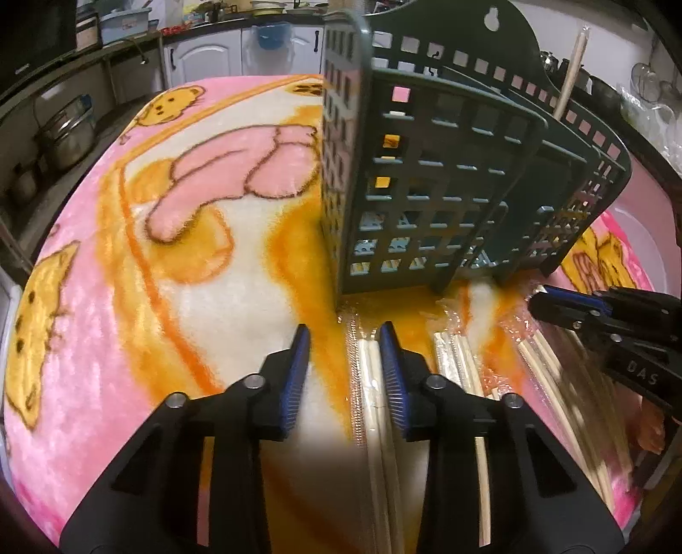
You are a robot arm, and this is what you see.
(1) At which pixel can you see the dark green slotted utensil holder, and how far away, in cm?
Solution: (448, 179), 7.9 cm
(2) Who's closer to the camera, the pink cartoon blanket at (171, 222) or the point at (370, 230)?
Solution: The point at (370, 230)
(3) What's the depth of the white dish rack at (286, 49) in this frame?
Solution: White dish rack not found
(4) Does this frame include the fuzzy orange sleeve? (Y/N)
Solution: N
